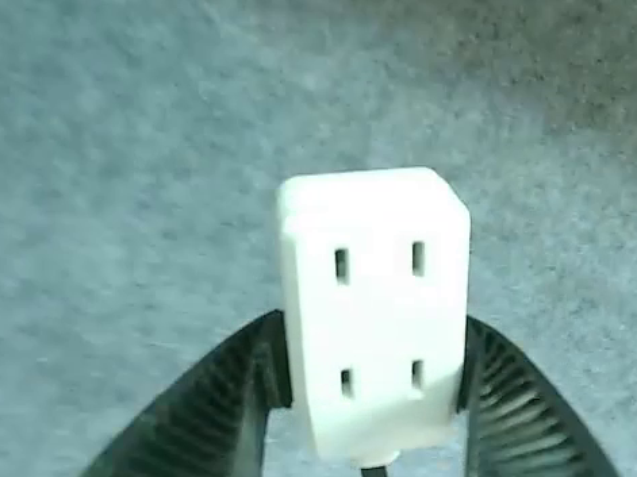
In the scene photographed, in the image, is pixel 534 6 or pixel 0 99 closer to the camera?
pixel 0 99

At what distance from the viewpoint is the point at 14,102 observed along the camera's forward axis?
181 millimetres

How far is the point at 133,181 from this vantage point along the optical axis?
189mm

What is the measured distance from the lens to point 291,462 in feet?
0.67

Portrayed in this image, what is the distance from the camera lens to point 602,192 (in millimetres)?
230

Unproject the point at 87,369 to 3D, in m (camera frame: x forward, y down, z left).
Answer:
(0.187, 0.038, 0.067)

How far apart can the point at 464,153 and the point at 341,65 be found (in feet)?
0.18

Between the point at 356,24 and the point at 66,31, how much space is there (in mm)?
89

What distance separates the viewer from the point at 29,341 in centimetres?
18.3

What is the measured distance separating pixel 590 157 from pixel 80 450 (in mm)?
202

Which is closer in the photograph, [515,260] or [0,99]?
[0,99]

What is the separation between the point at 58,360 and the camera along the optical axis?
0.607ft

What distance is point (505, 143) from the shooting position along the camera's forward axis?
218 millimetres

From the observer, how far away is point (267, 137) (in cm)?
19.8

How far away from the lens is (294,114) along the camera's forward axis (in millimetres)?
199

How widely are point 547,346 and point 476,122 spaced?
0.290 ft

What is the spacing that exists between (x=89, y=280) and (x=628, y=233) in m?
0.20

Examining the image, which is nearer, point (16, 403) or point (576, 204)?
point (16, 403)

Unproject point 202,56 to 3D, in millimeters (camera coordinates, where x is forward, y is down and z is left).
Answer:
(192, -57, 36)

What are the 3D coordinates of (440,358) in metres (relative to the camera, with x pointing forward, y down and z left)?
(0.113, 0.022, -0.023)

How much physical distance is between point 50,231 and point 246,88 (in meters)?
0.07
